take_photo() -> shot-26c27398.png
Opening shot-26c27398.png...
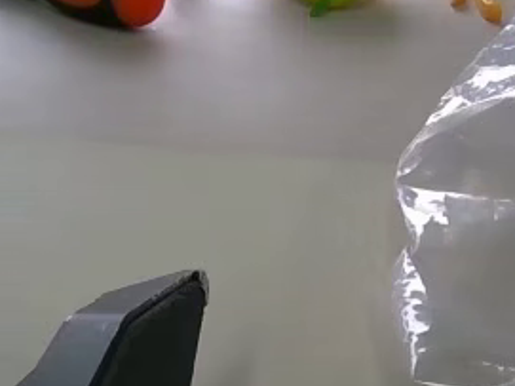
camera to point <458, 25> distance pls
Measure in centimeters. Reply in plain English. The camera is 35.5 cm from point <458, 25>.
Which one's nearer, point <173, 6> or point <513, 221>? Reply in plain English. Point <513, 221>, it seems.
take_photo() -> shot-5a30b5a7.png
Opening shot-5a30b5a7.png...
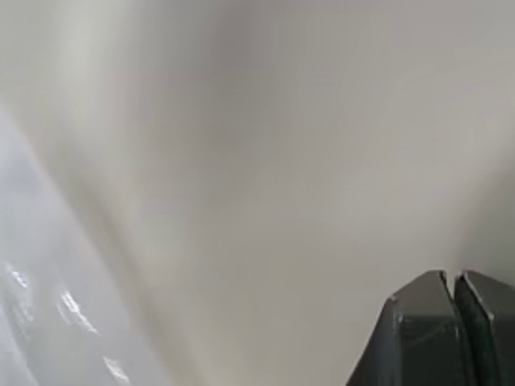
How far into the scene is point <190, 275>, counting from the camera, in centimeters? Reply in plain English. Depth: 12.8 cm.
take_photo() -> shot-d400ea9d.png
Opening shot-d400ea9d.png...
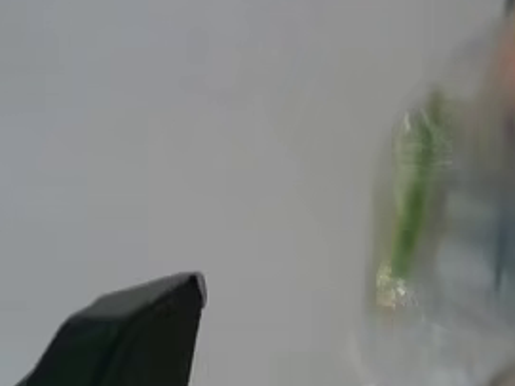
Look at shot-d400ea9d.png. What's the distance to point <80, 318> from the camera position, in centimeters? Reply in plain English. About 8.1 cm from the camera.
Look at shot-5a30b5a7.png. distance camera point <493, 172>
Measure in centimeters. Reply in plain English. I'd estimate 9.6 cm.
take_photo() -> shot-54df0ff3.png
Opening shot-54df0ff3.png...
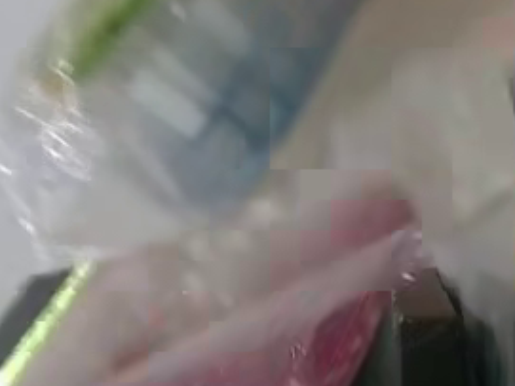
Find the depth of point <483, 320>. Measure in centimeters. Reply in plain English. Somewhere near 8.0 cm.
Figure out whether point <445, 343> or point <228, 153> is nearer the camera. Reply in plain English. Should be point <445, 343>.
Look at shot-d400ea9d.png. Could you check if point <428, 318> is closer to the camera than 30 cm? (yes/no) no
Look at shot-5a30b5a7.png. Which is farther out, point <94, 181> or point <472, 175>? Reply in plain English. Point <94, 181> is deeper.
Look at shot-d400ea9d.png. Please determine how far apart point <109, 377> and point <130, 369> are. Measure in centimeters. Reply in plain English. Roughly 0.4 cm.
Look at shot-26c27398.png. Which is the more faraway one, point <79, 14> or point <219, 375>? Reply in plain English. Probably point <79, 14>.
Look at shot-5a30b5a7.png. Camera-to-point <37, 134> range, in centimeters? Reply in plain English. About 14.1 cm.
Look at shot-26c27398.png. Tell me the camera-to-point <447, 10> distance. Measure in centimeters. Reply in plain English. Depth: 37.6 cm.
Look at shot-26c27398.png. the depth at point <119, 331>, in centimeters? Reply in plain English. 7.7 cm or so.
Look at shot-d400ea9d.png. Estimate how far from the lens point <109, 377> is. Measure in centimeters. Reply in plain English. Estimated at 7.4 cm.
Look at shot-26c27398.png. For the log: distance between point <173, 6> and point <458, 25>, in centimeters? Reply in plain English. I'd say 13.6 cm.
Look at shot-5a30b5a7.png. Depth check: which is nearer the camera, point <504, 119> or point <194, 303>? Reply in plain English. Point <504, 119> sits closer.
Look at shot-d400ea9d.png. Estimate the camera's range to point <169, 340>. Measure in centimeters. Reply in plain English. About 9.2 cm.
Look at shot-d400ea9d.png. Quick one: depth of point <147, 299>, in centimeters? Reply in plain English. Roughly 8.8 cm.
